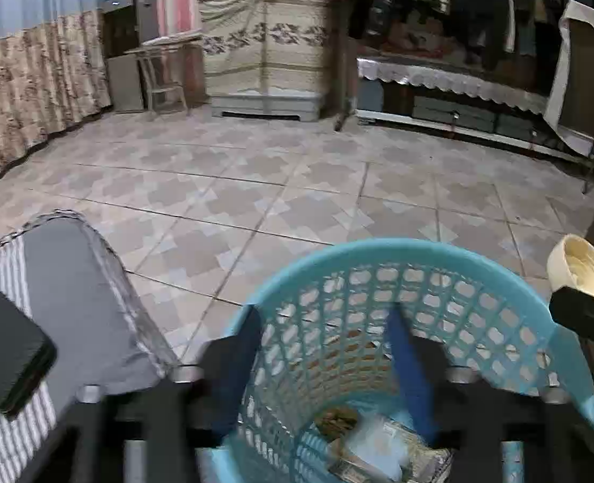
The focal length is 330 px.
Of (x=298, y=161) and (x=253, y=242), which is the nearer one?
(x=253, y=242)

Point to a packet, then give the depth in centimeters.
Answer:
(393,469), 28.5 centimeters

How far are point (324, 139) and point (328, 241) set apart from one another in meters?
0.823

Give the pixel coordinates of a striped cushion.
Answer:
(72, 276)

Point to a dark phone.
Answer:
[2, 349]

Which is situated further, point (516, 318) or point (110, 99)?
point (110, 99)

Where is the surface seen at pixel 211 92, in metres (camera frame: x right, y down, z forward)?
(-0.555, -0.936, 1.907)

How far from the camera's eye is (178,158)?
1551 millimetres

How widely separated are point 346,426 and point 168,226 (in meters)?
0.970

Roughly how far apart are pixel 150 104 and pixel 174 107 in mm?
210

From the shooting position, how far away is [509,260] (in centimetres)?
93.3

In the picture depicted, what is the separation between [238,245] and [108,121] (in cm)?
200.8

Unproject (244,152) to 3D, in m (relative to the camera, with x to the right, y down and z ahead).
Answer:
(-0.258, -0.429, 1.556)

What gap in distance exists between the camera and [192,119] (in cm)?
201.4

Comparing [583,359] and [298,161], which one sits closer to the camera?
[583,359]

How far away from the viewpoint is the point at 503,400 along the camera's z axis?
6.5 cm

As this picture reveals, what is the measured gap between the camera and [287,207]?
3.906 ft

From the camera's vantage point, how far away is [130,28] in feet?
6.304

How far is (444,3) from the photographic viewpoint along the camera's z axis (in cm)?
117.3

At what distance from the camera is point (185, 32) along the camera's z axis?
81.08 inches
